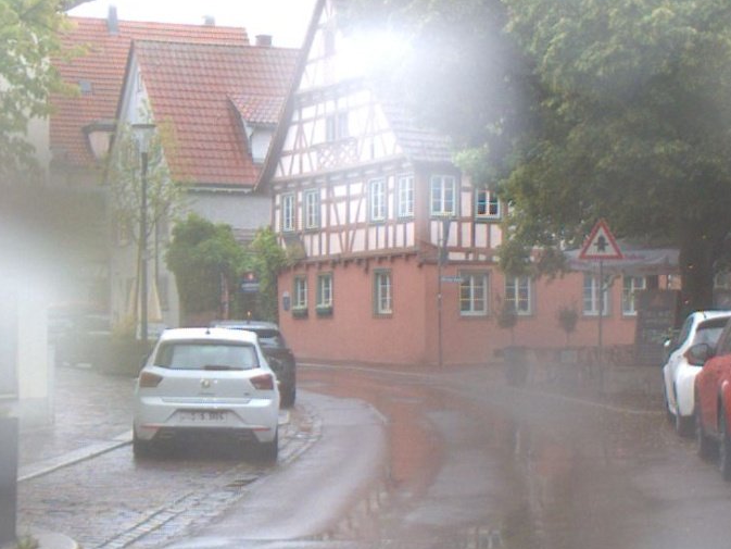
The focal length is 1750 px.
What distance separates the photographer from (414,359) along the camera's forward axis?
4951cm

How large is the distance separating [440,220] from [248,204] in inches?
660

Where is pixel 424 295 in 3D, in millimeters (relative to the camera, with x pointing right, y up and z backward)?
(1628, -558, -49131)

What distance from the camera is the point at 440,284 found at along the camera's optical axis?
49192mm

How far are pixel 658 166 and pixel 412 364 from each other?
21805 mm

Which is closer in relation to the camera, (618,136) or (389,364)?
(618,136)

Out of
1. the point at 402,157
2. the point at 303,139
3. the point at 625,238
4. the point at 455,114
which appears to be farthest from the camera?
the point at 303,139

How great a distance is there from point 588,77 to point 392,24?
4585 mm

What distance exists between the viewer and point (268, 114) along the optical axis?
65698 millimetres

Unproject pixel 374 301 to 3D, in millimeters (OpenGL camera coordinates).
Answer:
(227, -766, -51485)

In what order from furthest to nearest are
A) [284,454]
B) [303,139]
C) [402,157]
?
[303,139] > [402,157] > [284,454]

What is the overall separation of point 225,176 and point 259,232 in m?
7.54

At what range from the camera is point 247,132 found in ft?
216

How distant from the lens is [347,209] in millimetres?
52583

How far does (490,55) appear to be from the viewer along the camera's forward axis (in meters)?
32.6

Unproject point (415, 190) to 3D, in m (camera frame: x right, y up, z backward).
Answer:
(1.37, 2.22, -49.31)

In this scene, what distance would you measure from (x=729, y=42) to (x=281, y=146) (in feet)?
107

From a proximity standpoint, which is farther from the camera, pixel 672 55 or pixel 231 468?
pixel 672 55

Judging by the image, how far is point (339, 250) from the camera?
5291 cm

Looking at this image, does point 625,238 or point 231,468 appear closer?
point 231,468

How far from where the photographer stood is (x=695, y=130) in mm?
26767

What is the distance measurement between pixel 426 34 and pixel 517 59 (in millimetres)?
2334

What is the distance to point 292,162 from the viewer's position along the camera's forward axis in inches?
2176
